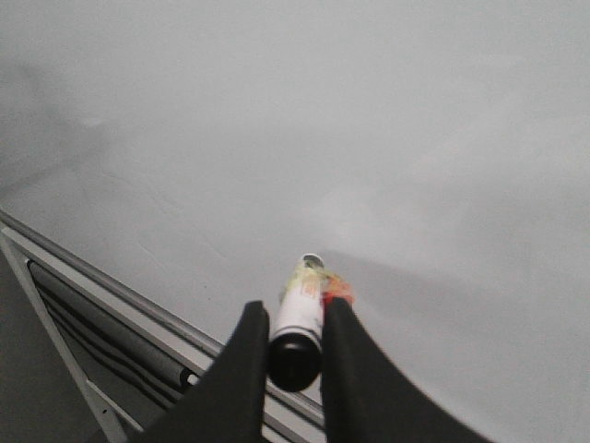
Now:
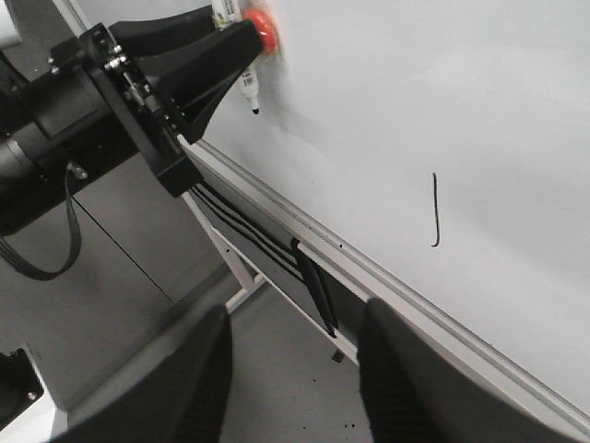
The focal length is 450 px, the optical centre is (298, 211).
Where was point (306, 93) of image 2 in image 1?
[199, 185]
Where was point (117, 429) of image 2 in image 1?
on the gripper
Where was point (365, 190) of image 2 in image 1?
[260, 284]
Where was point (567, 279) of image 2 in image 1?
[458, 342]
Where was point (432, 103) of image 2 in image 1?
[318, 174]
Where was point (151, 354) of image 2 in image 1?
out of view
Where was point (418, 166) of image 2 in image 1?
[309, 244]
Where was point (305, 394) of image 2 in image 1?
out of view
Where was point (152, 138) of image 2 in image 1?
moved
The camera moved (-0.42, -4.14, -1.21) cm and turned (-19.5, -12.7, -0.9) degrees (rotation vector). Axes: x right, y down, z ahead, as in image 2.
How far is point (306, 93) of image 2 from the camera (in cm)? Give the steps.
In image 1: (199, 185)
Lens distortion: small
With the camera's turn undone = (199, 185) rotated by (19.5, 12.7, 0.9) degrees = (299, 23)
Disparity in y = 23 - 93 = -70 px
Pixels from centre = 23 - 211 = -188 px
Depth = (focal length * move down - pixels from centre * move ahead) / disparity = (450 * (-4.14) - (-188) * (-1.21)) / (-70) = (-1863 - 227.48) / (-70) = -2090.48 / (-70) = 29.9 cm
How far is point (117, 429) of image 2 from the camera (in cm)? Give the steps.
In image 1: it moves with the camera, so can't triangulate
Depth by eye ≈ 6.4 cm
